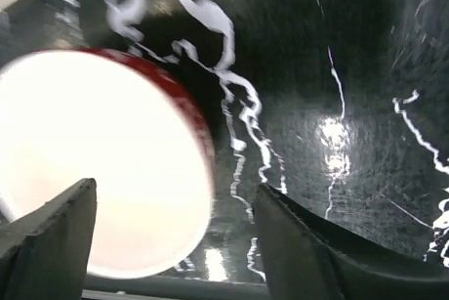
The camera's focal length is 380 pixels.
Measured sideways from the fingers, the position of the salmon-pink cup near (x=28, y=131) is 7.3 cm left.
